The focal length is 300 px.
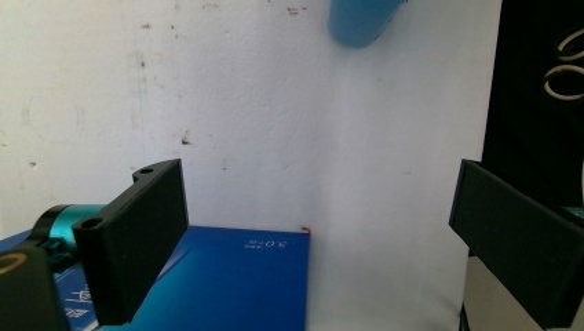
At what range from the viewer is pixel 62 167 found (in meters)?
0.28

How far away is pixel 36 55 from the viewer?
0.876 ft

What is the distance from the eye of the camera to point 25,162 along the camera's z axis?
0.936ft

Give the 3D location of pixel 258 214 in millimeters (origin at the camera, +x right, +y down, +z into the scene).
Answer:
(-31, 45, 275)

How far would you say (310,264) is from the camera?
280 millimetres

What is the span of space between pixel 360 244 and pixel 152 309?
17.7 centimetres

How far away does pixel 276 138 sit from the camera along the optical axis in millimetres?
262

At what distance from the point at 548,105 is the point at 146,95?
0.41 m

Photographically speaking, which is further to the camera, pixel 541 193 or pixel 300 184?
pixel 541 193

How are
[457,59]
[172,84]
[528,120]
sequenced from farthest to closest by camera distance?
[528,120], [172,84], [457,59]

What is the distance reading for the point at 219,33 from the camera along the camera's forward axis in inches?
9.87

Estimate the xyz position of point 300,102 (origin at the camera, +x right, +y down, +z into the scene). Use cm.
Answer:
(0.7, -5.4, 25.5)

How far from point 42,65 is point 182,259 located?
0.728ft

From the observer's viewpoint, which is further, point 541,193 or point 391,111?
point 541,193

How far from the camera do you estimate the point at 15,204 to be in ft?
0.96

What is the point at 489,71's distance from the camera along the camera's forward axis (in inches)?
9.41

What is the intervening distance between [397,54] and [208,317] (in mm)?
231

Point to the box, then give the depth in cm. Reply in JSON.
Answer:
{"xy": [227, 283], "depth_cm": 19.2}
